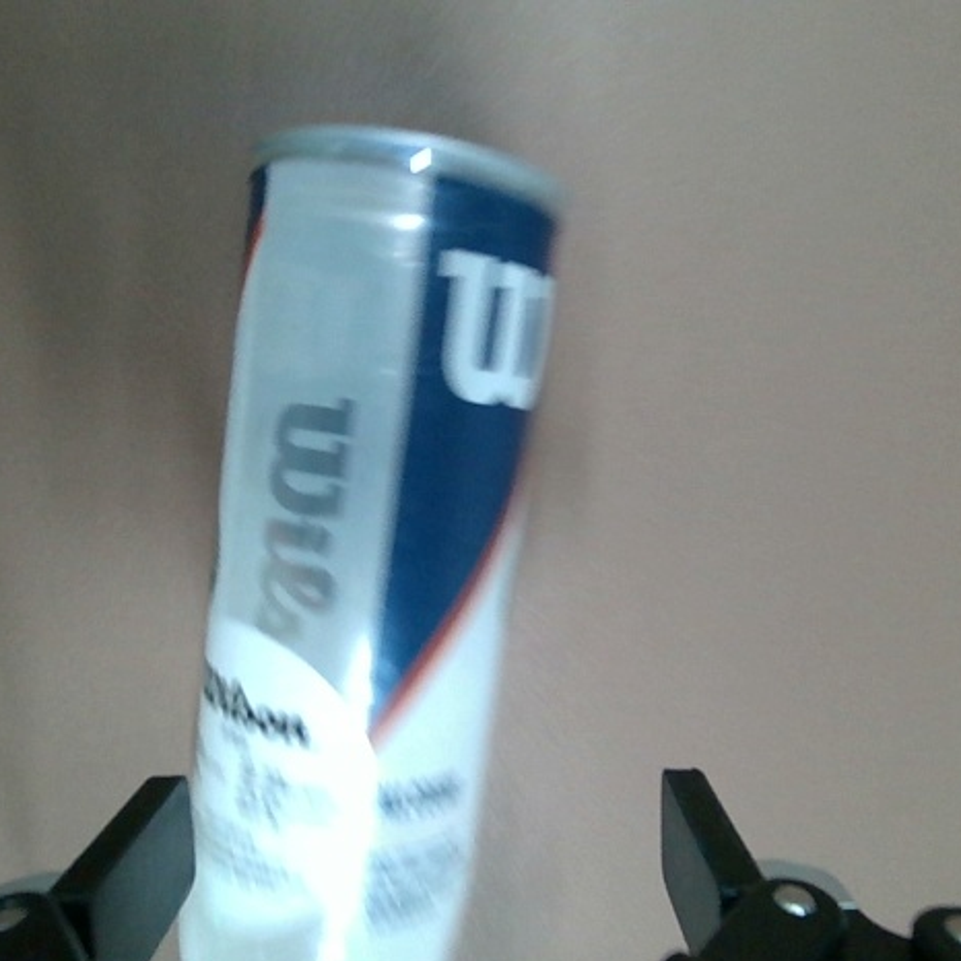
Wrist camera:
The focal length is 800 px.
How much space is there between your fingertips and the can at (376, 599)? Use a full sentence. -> From the end effector fingertips to the can at (376, 599) it is 42mm.
